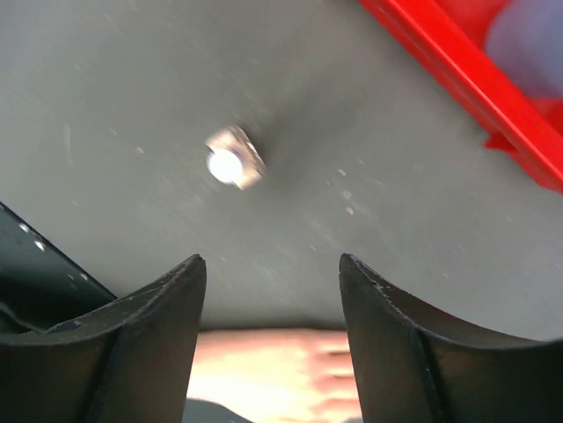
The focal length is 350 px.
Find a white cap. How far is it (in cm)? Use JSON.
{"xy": [225, 166], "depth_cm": 17.5}
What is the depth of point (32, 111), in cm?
23.3
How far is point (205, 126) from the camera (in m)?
0.235
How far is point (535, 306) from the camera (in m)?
0.268
